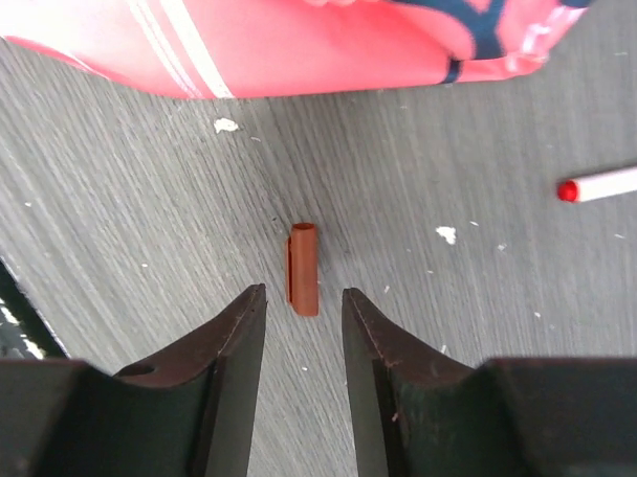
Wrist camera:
[INFO] the desk at pixel (482,127) z-depth: 0.170 m
[INFO] measured distance the surface at (37,333) to the desk at pixel (482,127): 0.223 m
[INFO] the surface at (275,331) or the surface at (128,192) in front: the surface at (128,192)
[INFO] farther one between the surface at (37,333) and the surface at (226,119): the surface at (37,333)
